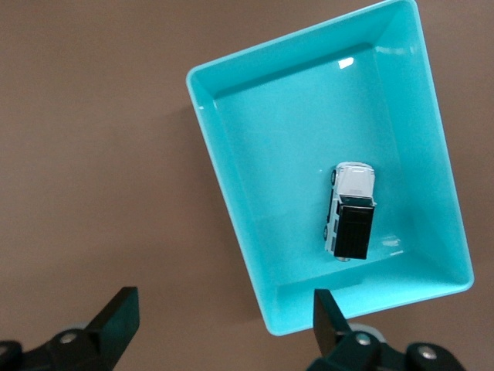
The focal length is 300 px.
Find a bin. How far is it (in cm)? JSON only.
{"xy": [232, 209], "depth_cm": 34.4}
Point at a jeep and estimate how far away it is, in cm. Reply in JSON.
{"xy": [351, 211], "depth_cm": 37.4}
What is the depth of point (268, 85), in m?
0.41
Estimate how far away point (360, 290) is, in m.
0.39
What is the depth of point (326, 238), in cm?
41.5
